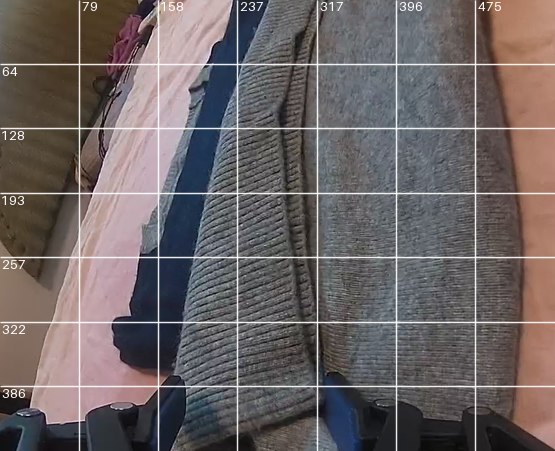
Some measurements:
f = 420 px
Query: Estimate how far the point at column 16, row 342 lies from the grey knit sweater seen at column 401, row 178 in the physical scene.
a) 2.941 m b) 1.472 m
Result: b) 1.472 m
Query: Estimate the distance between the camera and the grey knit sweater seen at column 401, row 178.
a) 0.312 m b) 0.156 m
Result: b) 0.156 m
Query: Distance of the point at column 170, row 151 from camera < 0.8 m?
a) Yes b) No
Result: a) Yes
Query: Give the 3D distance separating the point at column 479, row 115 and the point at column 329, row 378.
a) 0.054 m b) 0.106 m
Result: b) 0.106 m
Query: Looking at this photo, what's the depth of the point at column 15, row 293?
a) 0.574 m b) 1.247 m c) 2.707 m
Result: b) 1.247 m
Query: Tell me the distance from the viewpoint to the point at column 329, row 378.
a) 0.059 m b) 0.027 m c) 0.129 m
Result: c) 0.129 m
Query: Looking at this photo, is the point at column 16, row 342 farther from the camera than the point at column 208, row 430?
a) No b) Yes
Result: b) Yes
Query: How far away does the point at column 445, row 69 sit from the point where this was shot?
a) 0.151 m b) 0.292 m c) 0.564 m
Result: a) 0.151 m
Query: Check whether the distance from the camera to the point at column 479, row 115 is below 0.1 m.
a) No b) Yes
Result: a) No
